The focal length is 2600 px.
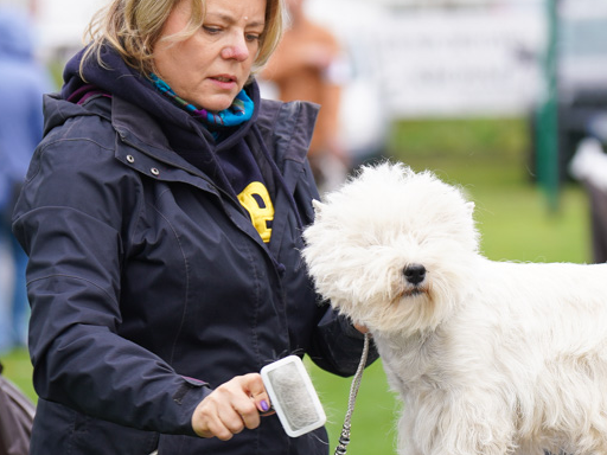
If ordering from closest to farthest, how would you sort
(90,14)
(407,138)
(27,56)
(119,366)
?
(119,366)
(90,14)
(27,56)
(407,138)

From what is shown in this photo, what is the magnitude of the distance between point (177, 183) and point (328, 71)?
15.2 meters

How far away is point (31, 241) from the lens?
4.77 metres

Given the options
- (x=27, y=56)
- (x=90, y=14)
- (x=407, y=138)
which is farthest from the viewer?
(x=407, y=138)

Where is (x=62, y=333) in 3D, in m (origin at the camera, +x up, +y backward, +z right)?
(-0.18, -4.48, -0.41)

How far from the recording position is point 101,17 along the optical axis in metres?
5.16

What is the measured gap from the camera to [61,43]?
119 ft

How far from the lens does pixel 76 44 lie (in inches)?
1323

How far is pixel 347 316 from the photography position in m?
5.26

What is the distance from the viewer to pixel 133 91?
495 cm

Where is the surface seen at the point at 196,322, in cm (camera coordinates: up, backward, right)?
(-18, -492, -20)

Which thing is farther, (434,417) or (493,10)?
(493,10)

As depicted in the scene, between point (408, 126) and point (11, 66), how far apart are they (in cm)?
2814

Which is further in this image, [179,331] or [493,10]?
[493,10]

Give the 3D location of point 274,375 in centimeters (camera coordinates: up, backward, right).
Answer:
(-25, -440, -5)

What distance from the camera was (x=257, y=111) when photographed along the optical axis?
5463mm

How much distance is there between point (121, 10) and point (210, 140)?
1.10 feet

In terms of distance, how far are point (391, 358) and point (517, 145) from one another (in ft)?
124

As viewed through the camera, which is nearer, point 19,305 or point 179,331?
point 179,331

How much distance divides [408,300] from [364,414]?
936 centimetres

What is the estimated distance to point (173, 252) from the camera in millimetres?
4854

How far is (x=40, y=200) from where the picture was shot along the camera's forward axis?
15.6ft

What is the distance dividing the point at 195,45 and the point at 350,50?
32206mm
